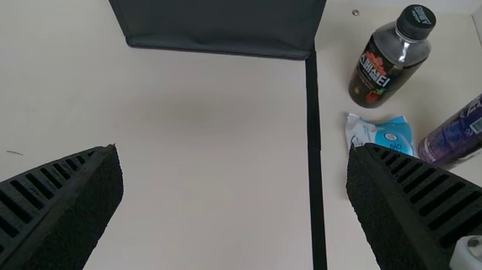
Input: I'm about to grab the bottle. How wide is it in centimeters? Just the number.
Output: 7.2
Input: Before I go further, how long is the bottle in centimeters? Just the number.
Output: 16.5
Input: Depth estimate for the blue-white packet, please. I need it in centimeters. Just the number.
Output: 43.2
